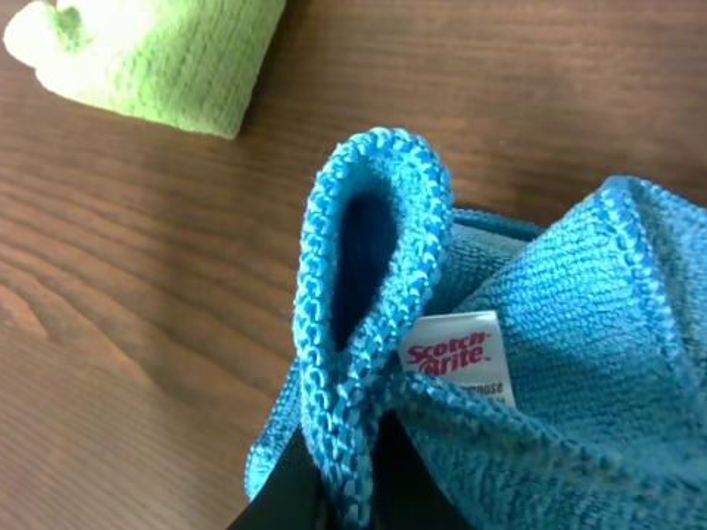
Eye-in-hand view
Query: I need to know: is pixel [631, 339] over 2.7 inches from the camera?
Result: yes
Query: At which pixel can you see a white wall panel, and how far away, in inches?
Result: No white wall panel in view, so I can't say.
